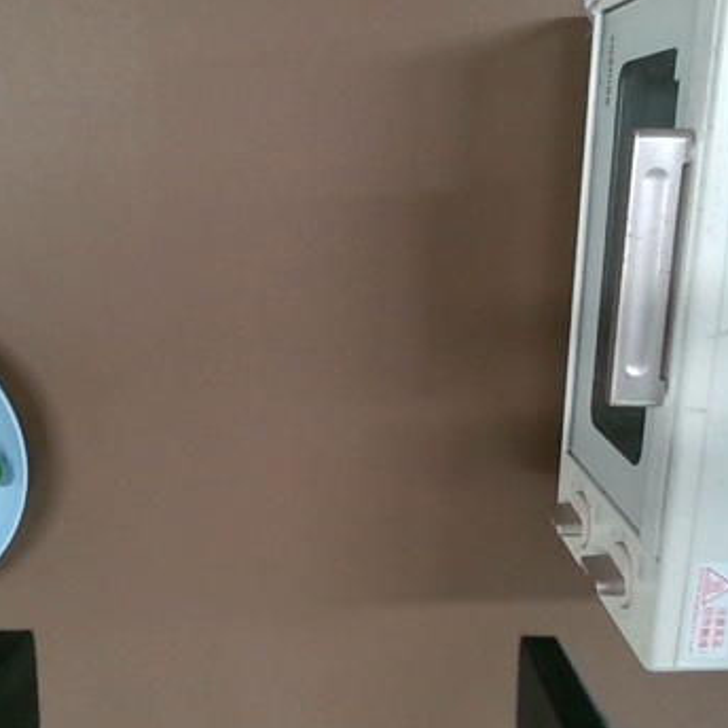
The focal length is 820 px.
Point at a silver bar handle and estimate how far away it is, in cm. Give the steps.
Position in the image: (661, 155)
Endpoints: (634, 405), (665, 130)
Size in the image = sqrt((665 - 634)^2 + (405 - 130)^2) = 277 px
Actual size ≈ 13.2 cm
Depth = focal length * actual size / size in the image = 820 * 13.2 / 277 = 39.1 cm
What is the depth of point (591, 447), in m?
0.52
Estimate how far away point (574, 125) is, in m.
0.56
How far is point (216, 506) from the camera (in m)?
0.61
